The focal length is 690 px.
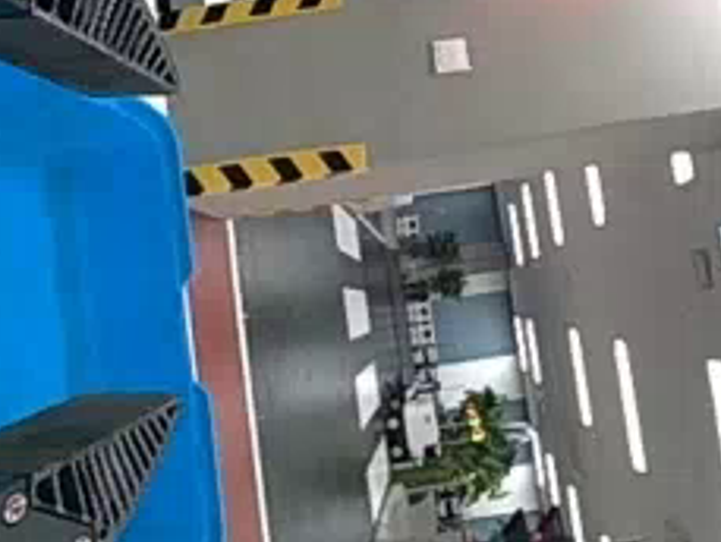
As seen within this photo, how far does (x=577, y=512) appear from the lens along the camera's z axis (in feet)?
22.347

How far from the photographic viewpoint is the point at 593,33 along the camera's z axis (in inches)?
95.66

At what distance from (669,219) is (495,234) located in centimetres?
289.6

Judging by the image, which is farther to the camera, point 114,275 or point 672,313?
point 672,313

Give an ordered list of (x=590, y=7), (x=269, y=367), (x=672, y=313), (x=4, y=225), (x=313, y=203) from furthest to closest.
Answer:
(x=672, y=313) → (x=269, y=367) → (x=313, y=203) → (x=590, y=7) → (x=4, y=225)

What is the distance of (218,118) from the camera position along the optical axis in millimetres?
2587

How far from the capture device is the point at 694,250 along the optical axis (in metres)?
4.347

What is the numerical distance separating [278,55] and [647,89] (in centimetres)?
137.2

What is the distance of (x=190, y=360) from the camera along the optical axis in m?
0.515

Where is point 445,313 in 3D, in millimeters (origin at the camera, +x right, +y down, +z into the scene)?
(957, 468, 7596)

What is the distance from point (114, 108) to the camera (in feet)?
1.467

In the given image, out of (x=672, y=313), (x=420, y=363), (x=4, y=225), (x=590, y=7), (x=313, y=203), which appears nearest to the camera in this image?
(x=4, y=225)

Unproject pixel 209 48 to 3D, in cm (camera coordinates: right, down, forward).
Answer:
(-57.1, -84.8, 261.4)

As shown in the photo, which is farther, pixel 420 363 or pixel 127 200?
pixel 420 363

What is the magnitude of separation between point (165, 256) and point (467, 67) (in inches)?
85.29

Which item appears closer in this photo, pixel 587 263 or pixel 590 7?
pixel 590 7

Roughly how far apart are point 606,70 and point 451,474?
17.919 ft

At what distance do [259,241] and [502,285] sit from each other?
4194 millimetres

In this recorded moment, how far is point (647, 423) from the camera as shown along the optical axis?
227.59 inches

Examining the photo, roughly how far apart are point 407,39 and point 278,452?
231.7 centimetres

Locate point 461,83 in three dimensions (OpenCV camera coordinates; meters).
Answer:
(0.375, -0.694, 2.480)

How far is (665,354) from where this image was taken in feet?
17.140

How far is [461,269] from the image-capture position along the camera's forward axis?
7.493 meters
